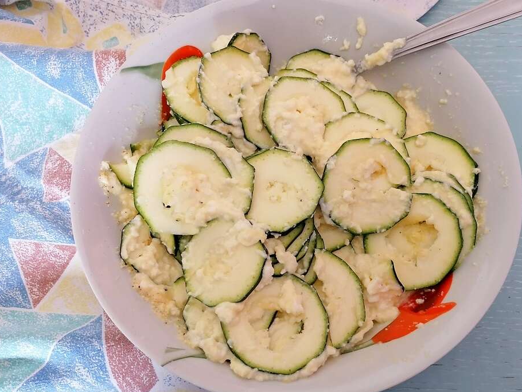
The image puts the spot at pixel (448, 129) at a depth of 12 inches.
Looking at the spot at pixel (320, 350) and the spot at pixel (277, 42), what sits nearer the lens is the spot at pixel (320, 350).
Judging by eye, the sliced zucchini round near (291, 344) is 11 inches from the camera.
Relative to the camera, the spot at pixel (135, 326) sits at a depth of 11 inches.
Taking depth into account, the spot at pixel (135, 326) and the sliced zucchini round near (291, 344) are 3 inches apart.
